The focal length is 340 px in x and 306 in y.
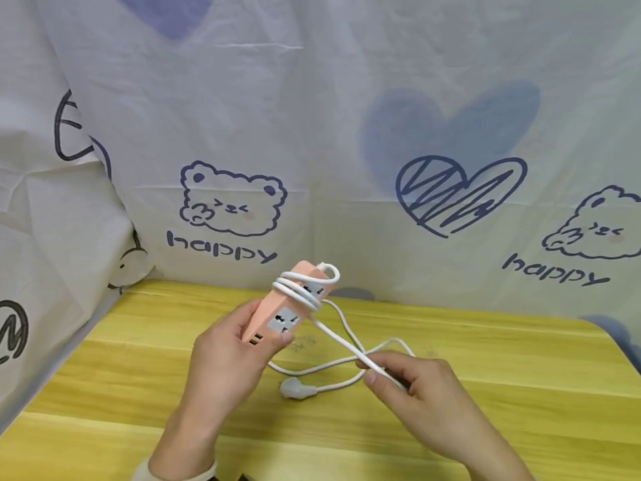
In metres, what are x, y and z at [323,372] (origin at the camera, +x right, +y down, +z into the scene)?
(0.006, 0.248, 0.566)

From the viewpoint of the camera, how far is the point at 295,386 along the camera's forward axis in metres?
0.525

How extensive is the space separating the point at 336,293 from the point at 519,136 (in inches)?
18.45

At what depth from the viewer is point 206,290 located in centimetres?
73.1

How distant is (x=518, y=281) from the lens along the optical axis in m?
0.652

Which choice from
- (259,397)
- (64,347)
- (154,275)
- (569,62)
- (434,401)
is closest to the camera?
(434,401)

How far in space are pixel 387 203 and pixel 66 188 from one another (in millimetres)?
481

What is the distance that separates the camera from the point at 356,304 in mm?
734

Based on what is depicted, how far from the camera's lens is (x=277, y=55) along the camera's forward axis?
40.5cm

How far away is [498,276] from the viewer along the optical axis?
0.645 metres

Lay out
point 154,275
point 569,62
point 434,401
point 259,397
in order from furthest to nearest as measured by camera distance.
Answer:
point 154,275
point 259,397
point 569,62
point 434,401

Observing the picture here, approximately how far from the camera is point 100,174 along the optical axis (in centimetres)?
52.6

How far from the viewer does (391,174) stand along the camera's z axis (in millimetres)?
497

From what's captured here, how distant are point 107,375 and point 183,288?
0.229 meters

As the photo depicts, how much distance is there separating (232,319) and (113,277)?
0.434 metres

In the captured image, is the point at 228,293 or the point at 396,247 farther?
the point at 228,293

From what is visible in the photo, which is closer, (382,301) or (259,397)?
(259,397)

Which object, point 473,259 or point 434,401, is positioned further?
point 473,259

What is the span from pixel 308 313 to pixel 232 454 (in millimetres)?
269

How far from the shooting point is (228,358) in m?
0.339

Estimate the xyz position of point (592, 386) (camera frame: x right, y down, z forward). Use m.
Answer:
(0.467, 0.278, 0.580)

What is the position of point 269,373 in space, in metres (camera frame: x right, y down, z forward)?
(-0.086, 0.247, 0.560)

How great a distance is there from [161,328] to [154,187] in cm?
29.9
